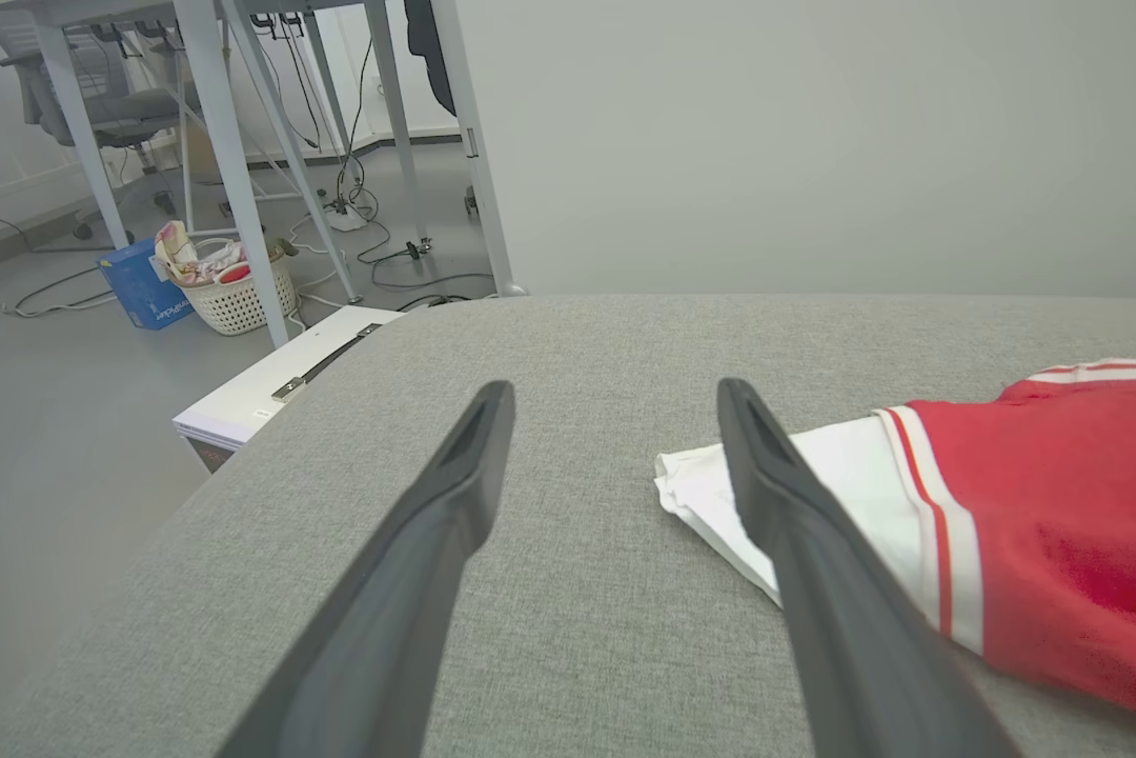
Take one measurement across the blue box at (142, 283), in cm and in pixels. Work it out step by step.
Physical span ≈ 20.7 cm
Opposite edges: (123, 249), (166, 325)
Span in pixels = √((166 − 123)² + (325 − 249)²) = 87 px
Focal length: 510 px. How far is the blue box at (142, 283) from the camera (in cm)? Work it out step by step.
Distance = focal length × physical span / span in pixels = 510 × 20.7 / 87 = 121.3 cm
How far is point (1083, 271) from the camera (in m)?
0.537
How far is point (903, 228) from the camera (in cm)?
56.3
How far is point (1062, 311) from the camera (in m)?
0.345
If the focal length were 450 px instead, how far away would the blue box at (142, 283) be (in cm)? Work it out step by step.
Distance = focal length × physical span / span in pixels = 450 × 20.7 / 87 = 107.1 cm
